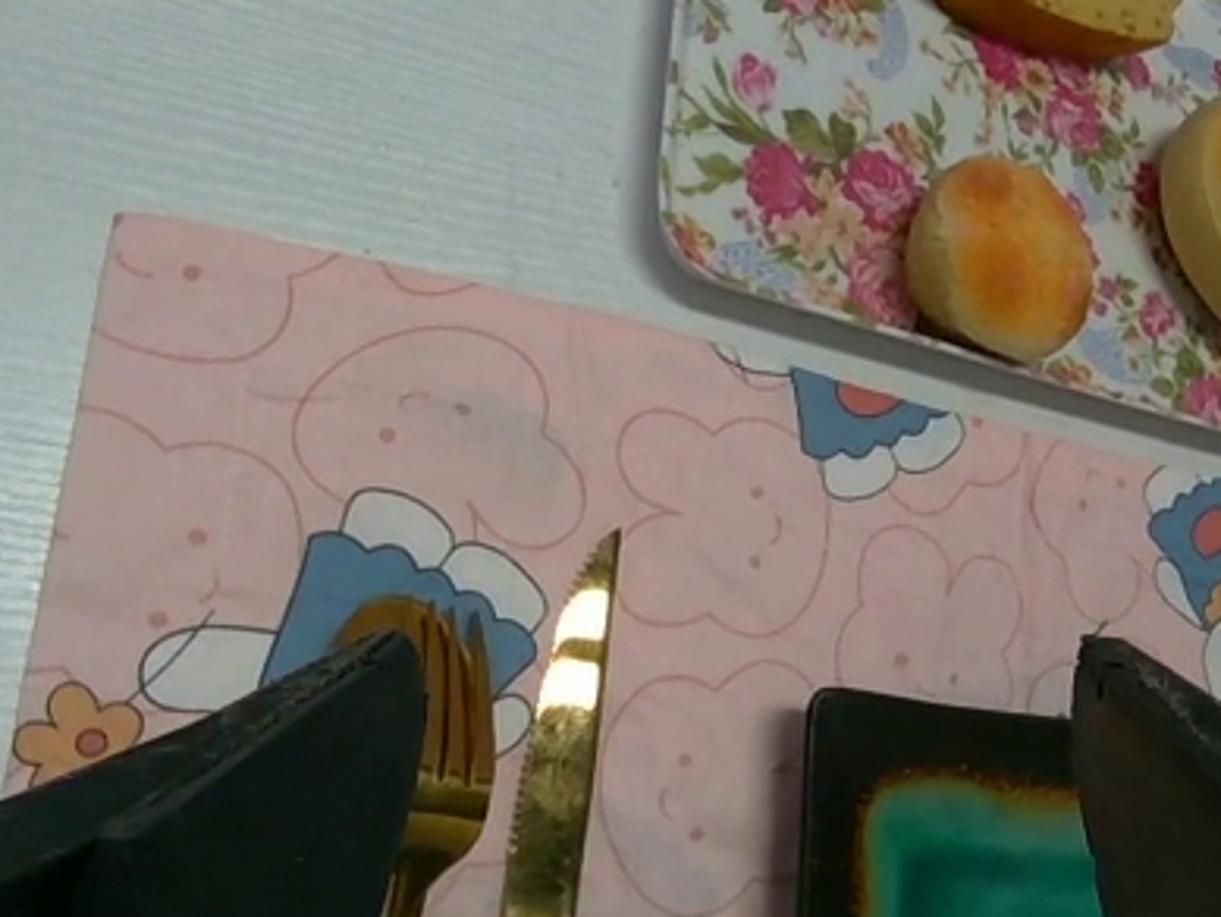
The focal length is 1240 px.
Operator: To get rid of the part of the pink placemat seen at 318,431 with a single half-width crop, which side should I cut away, left or right?
Robot: Left
Operator: To slide the pink placemat seen at 318,431 toward the centre of the photo, which side of it should I push, right or left?
Robot: Left
